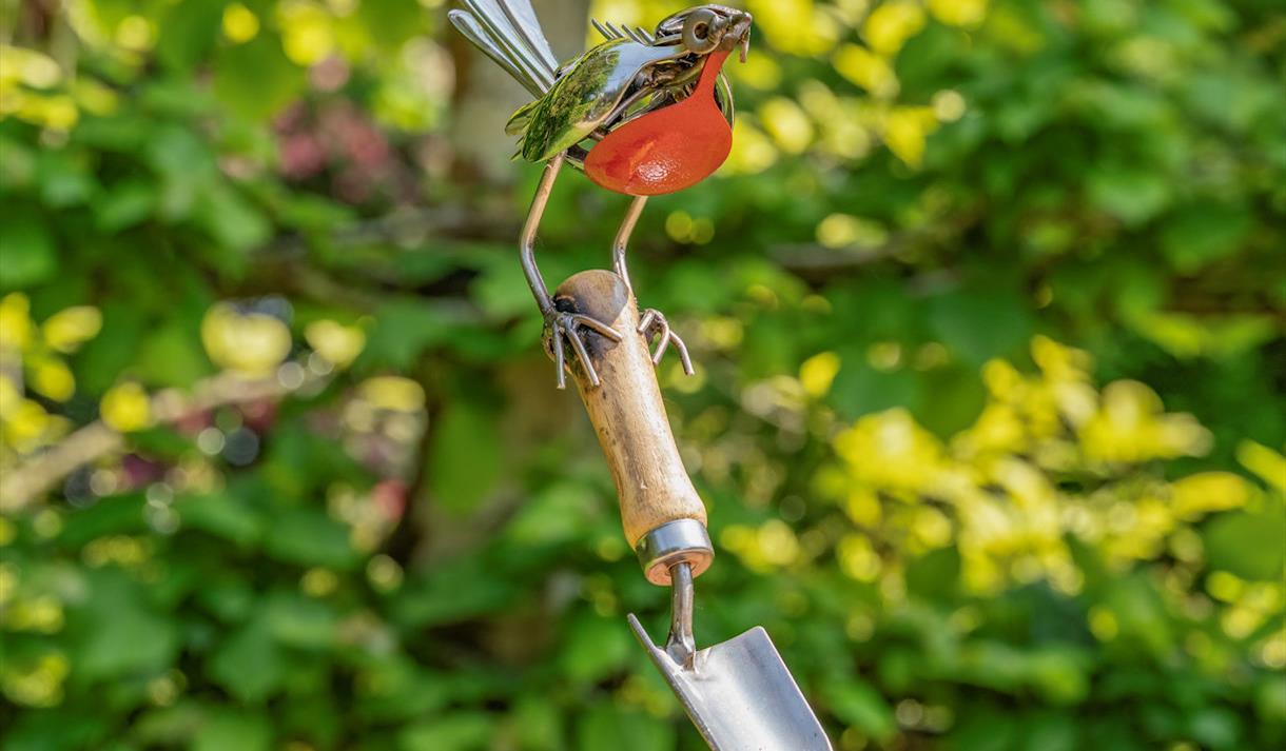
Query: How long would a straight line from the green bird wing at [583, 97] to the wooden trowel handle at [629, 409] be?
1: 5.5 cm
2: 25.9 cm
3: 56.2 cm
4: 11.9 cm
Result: 4
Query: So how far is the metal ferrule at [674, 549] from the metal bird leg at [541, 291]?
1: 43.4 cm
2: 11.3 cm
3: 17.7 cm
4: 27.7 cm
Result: 2
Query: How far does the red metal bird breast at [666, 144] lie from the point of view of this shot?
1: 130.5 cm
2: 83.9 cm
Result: 2
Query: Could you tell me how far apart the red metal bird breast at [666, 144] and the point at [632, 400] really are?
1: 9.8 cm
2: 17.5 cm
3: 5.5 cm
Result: 1
